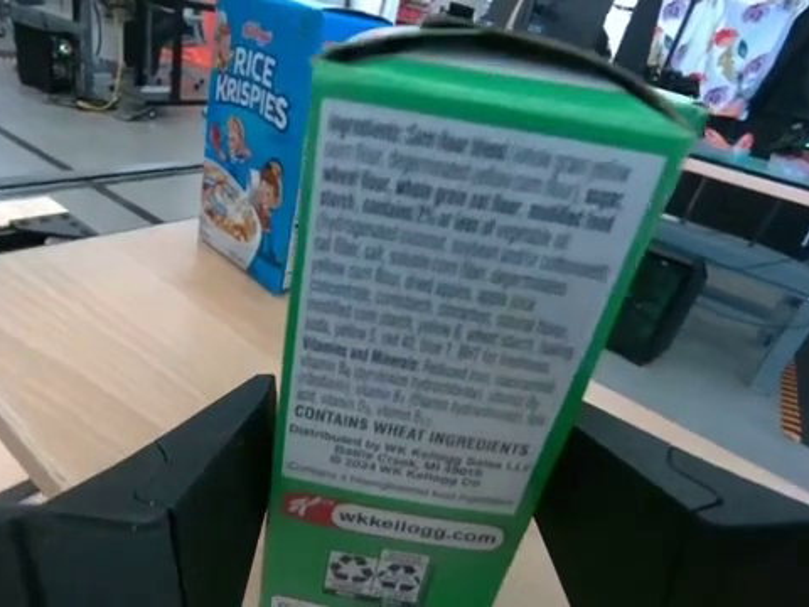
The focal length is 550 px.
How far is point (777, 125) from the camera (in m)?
2.811
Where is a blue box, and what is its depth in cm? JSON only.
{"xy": [273, 32], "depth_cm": 21.9}
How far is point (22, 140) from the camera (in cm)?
326.2
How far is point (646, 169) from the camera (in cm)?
6.2
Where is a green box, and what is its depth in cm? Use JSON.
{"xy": [494, 166], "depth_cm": 6.3}
